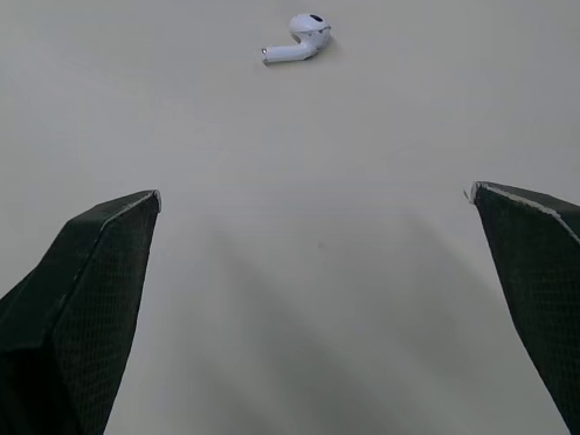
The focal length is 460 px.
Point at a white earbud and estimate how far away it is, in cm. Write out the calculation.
Position in the image: (310, 30)
Edges: (280, 61), (322, 19)
Span in the image = √((322 - 280)² + (61 - 19)²) = 59 px
Real span ≈ 2.5 cm
Distance from the camera = focal length · real span / span in the image = 460 · 2.5 / 59 = 19.5 cm
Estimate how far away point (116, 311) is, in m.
0.076
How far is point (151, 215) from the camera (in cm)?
10.1
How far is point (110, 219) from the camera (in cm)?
7.6
